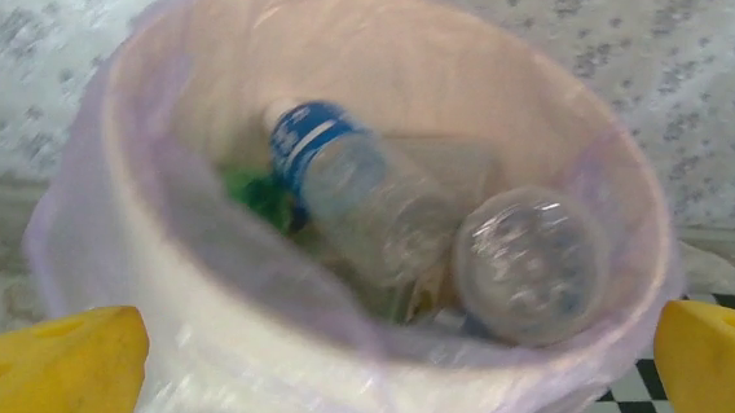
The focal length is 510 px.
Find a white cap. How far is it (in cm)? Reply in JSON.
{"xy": [278, 108], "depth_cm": 36.4}
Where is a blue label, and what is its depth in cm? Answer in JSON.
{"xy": [313, 124], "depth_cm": 31.0}
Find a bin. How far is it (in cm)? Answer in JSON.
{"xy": [268, 360], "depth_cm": 14.2}
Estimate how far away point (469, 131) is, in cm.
37.8
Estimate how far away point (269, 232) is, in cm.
17.2
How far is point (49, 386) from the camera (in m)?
0.070
